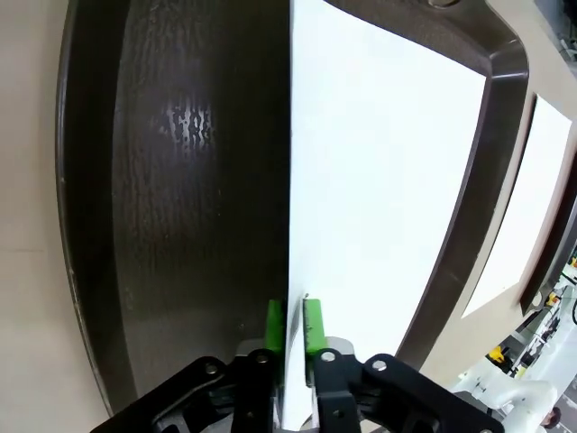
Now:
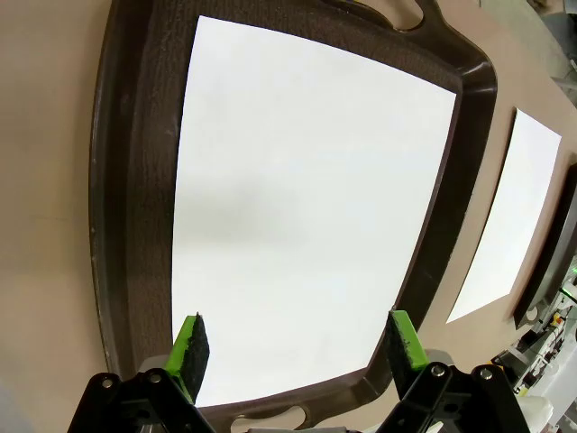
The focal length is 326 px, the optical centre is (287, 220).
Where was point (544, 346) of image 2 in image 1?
[541, 326]
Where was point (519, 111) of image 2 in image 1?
[539, 97]
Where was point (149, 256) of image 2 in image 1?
[146, 289]
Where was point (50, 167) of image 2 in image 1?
[12, 186]
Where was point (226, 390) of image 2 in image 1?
hidden
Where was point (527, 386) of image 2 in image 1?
[525, 366]
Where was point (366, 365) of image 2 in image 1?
hidden
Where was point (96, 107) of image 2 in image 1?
[60, 104]
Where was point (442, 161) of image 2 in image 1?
[471, 153]
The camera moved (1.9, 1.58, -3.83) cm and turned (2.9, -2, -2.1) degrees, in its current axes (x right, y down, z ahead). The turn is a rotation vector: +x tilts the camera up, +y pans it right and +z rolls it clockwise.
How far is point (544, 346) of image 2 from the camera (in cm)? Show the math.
Match in image 1: (541, 326)
Lens distortion: too large to triangulate
Depth ≈ 174.1 cm
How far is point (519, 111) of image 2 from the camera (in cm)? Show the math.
Match in image 1: (539, 97)
Lens distortion: too large to triangulate
Depth ≈ 30.0 cm
